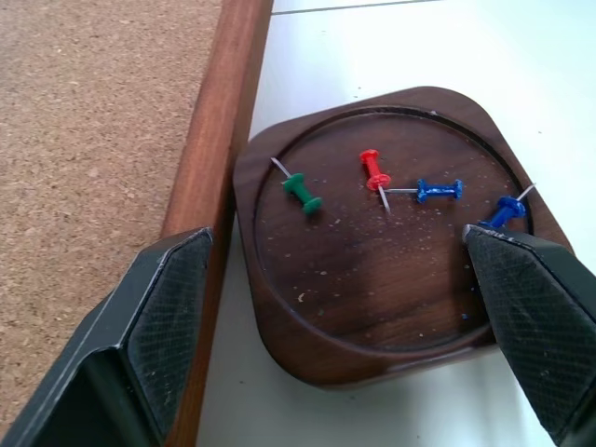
Query: Find the distance between the spot at (37, 63) and the camera.
a: 6.9 in
b: 13.9 in
Result: a: 6.9 in
Query: Tell me how far into the scene the spot at (426, 311) sits, measured from the camera.
a: 3.9 in
b: 2.7 in
Result: a: 3.9 in
Query: Could you work out the distance between the tray at (382, 245) and the spot at (426, 311)?
a: 0.9 in
b: 1.8 in
Result: a: 0.9 in
Query: Check whether the distance from the camera to the tray at (382, 245) exceeds 6 in.
a: No
b: Yes
Result: a: No
Query: the depth at the spot at (350, 13)?
a: 7.4 in
b: 13.9 in
c: 4.0 in
Result: a: 7.4 in
Query: What is the distance between the camera and the spot at (354, 278)?
a: 2.7 in
b: 6.7 in
c: 4.2 in
d: 10.7 in
Result: c: 4.2 in
